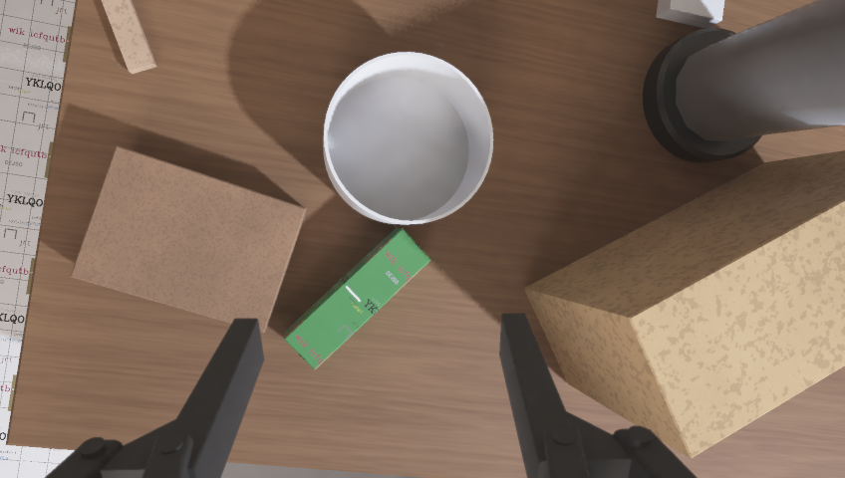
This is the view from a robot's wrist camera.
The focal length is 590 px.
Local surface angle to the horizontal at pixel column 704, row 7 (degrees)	0
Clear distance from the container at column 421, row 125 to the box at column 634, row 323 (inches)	3.0
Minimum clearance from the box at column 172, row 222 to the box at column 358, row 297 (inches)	0.4
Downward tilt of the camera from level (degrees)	80
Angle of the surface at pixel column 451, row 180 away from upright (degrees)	90
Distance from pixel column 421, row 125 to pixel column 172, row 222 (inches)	6.3
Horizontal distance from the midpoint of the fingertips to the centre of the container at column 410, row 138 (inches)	3.5
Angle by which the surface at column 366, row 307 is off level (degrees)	0
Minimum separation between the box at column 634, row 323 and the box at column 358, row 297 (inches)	2.8
